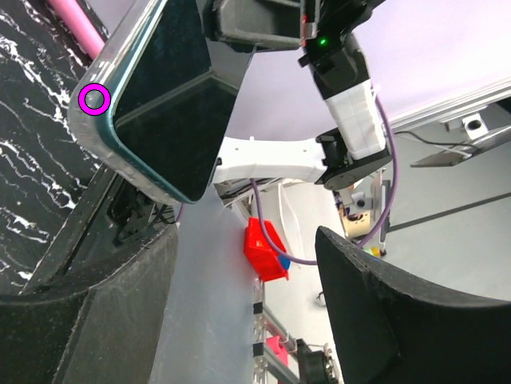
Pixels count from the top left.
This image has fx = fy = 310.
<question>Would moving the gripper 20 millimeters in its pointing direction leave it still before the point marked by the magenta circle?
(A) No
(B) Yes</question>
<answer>(A)</answer>
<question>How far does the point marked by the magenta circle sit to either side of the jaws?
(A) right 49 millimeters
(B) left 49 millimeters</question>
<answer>(B)</answer>
